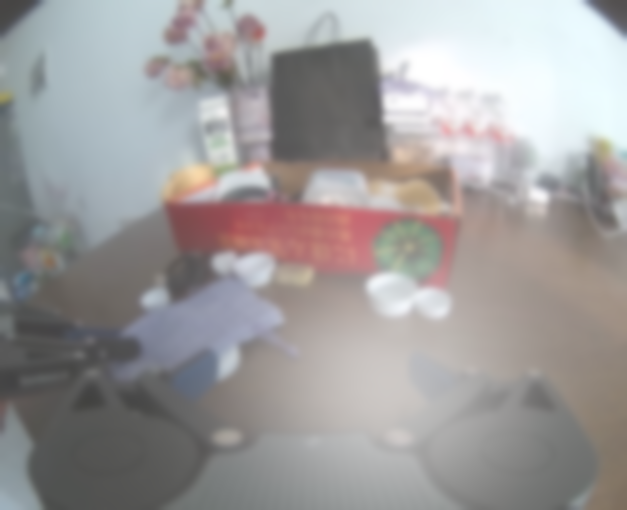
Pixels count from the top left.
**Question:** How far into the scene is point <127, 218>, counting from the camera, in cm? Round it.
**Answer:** 117 centimeters

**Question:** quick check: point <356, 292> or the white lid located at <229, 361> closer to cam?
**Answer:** The white lid located at <229, 361>

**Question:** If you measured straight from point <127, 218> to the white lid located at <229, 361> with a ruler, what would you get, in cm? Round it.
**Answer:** 134 centimeters

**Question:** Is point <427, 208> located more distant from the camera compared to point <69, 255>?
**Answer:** No

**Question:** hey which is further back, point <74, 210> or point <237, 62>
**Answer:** Point <74, 210>

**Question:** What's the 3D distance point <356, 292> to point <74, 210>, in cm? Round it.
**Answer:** 195 centimeters

